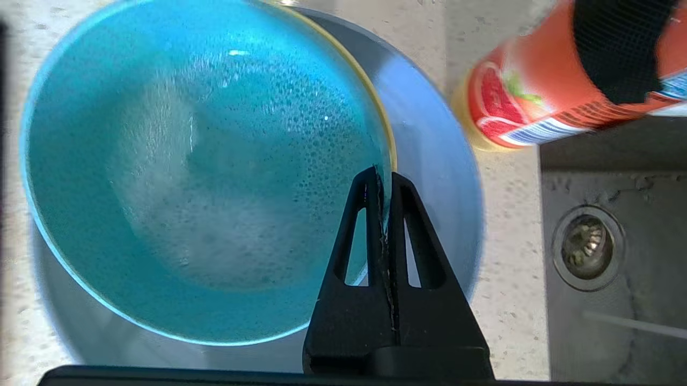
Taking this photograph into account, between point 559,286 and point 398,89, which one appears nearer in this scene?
point 398,89

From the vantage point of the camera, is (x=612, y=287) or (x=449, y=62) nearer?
(x=449, y=62)

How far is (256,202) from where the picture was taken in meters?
0.182

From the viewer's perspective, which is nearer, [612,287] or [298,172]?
[298,172]

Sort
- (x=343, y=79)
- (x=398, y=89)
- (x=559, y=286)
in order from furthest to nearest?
(x=559, y=286), (x=398, y=89), (x=343, y=79)

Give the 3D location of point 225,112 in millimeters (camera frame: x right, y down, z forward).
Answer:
(-60, -42, 174)

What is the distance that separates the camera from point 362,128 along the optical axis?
156 millimetres

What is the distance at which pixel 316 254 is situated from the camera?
0.170 m

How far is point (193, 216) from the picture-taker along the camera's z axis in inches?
7.00

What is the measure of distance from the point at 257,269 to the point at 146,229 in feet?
0.186

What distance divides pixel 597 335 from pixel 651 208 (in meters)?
0.202

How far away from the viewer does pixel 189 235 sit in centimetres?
17.6

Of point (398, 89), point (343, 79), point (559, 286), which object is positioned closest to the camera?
point (343, 79)

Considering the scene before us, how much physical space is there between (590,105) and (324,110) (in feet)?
0.344

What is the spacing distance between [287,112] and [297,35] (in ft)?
0.123

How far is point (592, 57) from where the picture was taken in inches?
4.55

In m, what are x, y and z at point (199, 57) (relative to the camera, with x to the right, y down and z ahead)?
(-0.065, -0.063, 0.157)

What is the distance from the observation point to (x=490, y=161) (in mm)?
215

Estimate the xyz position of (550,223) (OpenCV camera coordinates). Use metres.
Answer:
(0.281, 0.036, 0.480)

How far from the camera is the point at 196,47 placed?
152 mm

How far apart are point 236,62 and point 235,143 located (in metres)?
0.040

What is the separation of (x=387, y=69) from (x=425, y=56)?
33 mm

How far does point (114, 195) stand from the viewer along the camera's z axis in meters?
0.162
